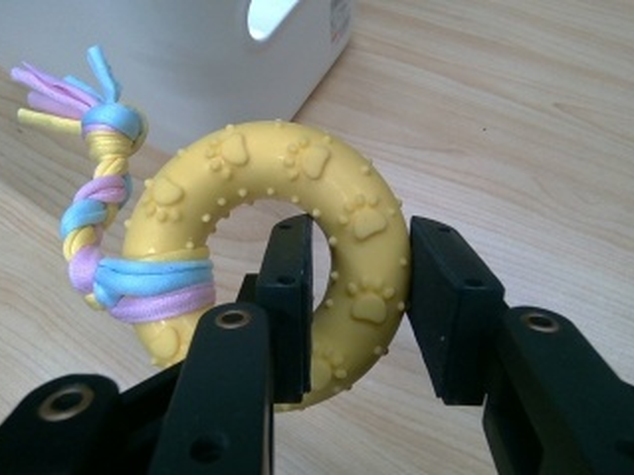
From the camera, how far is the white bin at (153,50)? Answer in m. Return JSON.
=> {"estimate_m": 0.196}
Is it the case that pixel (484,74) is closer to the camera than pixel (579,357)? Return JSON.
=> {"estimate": false}
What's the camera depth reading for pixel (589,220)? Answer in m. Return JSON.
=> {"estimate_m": 0.250}
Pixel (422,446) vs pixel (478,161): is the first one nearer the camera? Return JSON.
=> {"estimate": true}
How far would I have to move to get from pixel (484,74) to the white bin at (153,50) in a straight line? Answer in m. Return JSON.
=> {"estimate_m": 0.222}
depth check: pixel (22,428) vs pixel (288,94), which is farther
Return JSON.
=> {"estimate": "pixel (288,94)"}
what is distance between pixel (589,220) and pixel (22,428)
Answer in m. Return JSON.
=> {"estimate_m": 0.281}
